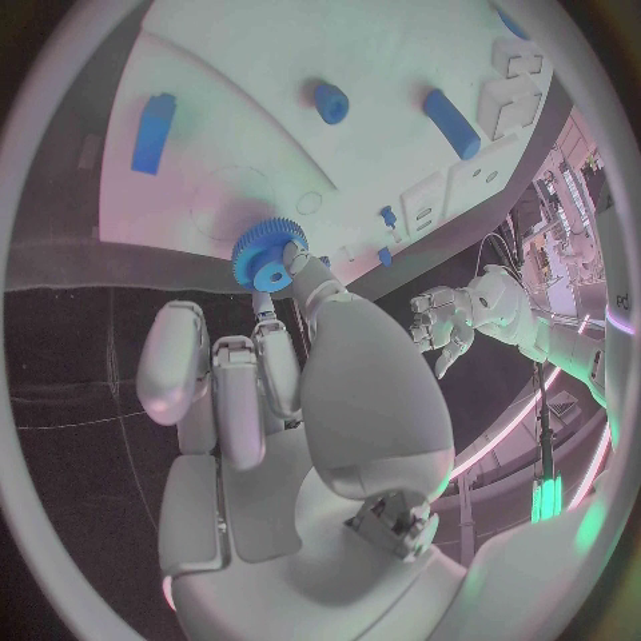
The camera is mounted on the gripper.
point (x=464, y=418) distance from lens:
35.9 in.
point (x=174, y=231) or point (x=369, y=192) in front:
Point (x=174, y=231).
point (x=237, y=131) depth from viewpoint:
2.7 in.
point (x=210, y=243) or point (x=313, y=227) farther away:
Point (x=313, y=227).
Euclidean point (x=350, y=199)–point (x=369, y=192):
0.8 in.
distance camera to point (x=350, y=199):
6.0 in.
